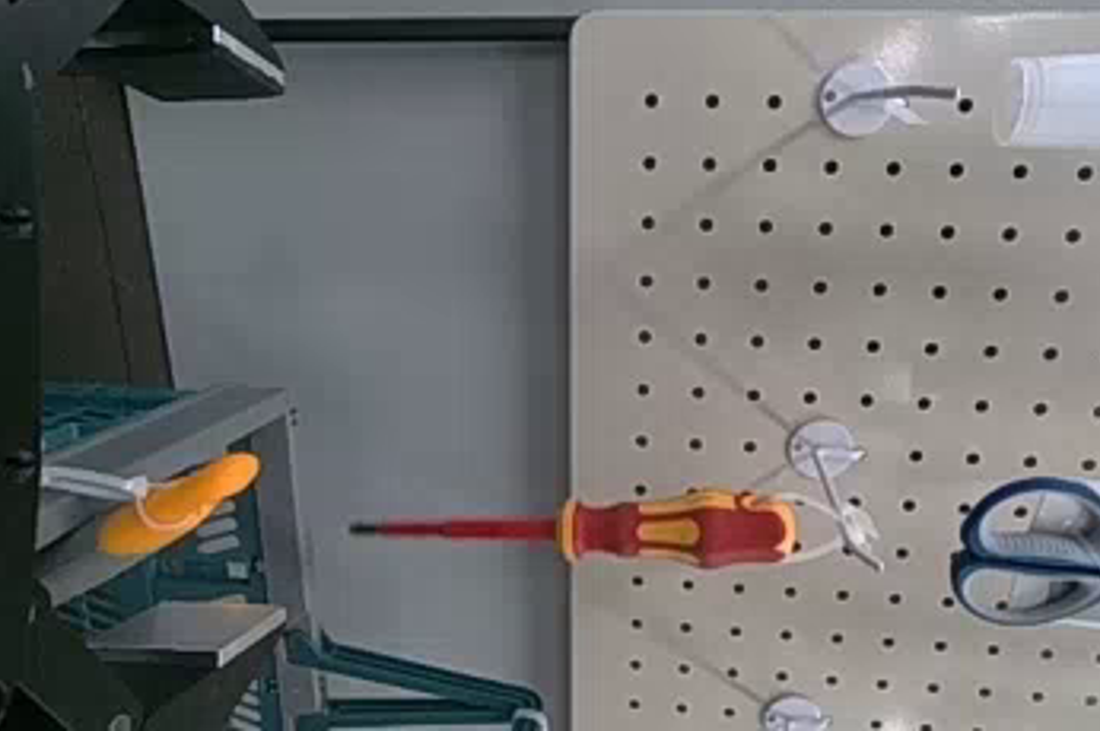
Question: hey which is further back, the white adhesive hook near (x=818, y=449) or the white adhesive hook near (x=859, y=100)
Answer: white adhesive hook near (x=818, y=449)

